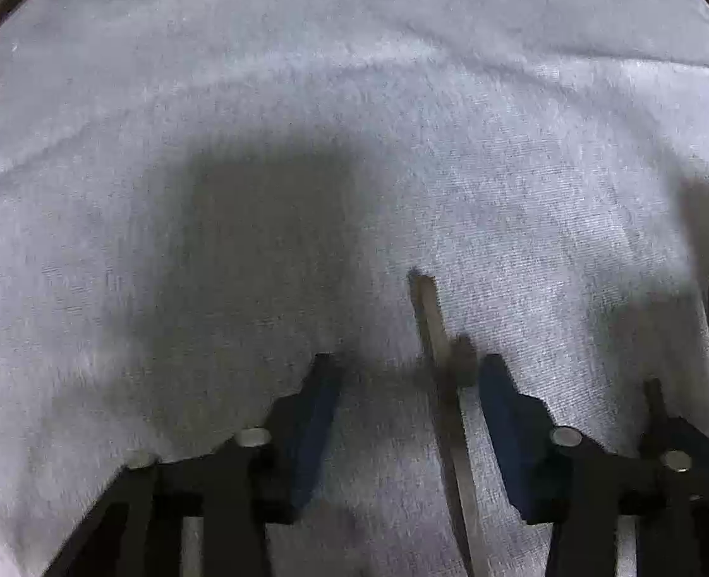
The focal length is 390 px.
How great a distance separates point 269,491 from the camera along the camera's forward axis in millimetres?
70

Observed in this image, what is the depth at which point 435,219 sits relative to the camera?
14.3 cm

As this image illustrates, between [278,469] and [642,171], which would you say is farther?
[642,171]

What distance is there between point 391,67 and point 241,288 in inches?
4.71

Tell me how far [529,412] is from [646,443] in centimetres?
9.4

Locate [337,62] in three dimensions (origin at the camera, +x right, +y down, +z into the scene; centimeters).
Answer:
(-1.1, -10.5, 15.9)

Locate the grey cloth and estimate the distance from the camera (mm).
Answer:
[406, 83], 158 mm

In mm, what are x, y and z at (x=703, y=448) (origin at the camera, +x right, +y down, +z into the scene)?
(132, 66, 95)

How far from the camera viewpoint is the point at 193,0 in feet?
0.56

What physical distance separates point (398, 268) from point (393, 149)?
0.164ft

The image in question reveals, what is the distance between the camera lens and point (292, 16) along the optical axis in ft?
0.55

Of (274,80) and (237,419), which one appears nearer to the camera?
(237,419)

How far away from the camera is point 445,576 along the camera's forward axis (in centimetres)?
11.2

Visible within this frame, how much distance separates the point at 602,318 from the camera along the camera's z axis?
0.14m

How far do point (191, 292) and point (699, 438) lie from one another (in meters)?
0.21

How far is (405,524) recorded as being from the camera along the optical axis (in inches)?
4.62

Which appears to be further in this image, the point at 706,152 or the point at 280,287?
the point at 706,152

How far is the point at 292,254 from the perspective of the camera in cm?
13.8
